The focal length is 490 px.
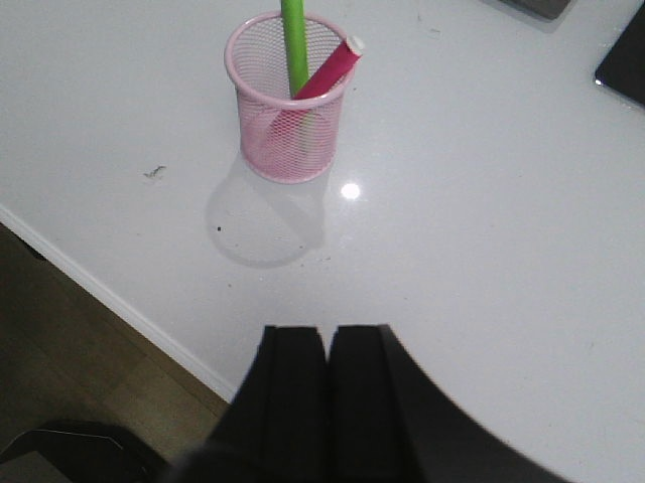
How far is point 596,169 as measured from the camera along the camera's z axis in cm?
43.7

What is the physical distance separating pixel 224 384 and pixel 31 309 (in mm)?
999

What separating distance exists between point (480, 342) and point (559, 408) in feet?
0.21

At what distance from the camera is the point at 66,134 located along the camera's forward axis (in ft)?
1.36

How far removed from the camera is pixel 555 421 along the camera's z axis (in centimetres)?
33.6

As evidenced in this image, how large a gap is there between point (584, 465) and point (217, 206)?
1.028ft

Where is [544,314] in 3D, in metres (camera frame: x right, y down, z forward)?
(0.167, 0.063, 0.371)

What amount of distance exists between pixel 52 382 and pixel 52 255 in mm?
850

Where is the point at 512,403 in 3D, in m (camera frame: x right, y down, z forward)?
(0.131, 0.118, 0.340)

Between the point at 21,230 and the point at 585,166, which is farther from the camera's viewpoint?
the point at 585,166

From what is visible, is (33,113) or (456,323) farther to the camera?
(33,113)

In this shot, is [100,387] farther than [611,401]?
Yes

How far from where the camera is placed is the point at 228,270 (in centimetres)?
37.0

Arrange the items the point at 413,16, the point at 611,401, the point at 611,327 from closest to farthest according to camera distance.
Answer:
the point at 611,401 < the point at 611,327 < the point at 413,16

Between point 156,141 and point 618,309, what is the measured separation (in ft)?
1.27

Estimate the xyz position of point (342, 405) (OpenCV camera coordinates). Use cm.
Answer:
(0.4, 3.2, 9.0)

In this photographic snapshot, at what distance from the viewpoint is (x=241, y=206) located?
396 mm

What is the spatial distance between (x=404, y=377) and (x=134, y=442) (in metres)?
1.09

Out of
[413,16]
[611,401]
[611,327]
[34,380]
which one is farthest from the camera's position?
[34,380]

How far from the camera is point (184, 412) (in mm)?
1058

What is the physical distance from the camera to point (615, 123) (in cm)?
46.4

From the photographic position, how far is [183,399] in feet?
3.50

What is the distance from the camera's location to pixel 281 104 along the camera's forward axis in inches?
12.63
